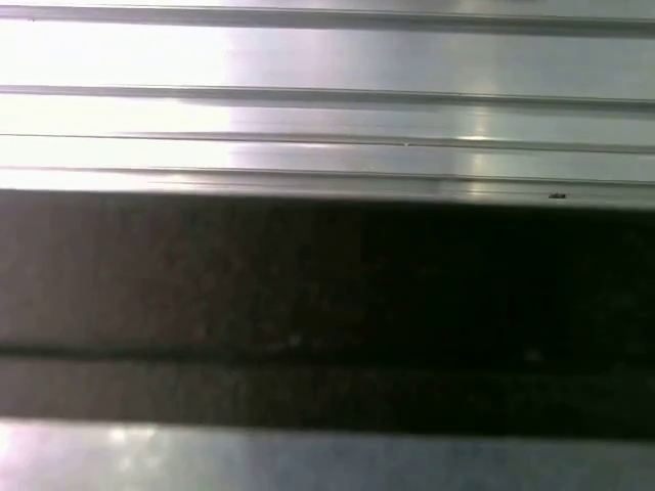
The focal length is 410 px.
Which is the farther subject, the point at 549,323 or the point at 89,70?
the point at 89,70

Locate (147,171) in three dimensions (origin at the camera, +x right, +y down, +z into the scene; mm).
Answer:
(-88, -39, 200)

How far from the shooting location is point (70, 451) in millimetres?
165

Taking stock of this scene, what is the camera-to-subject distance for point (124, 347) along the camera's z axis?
173 mm

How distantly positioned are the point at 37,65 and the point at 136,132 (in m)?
0.06

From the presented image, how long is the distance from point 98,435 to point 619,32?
0.30 m

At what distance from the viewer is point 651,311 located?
0.615 feet

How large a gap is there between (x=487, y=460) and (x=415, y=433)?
1.28 inches

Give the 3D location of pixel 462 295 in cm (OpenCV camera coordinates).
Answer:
(5.7, 1.9, 16.8)

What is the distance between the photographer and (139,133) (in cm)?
20.0

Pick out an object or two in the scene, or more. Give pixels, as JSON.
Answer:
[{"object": "dark band", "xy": [328, 307]}]

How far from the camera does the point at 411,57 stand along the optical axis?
19.5 cm

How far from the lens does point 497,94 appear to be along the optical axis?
0.641ft

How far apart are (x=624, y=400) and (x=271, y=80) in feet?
0.71

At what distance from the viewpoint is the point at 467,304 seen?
0.17 m

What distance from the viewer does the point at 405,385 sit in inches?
6.80

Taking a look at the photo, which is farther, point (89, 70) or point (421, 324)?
point (89, 70)
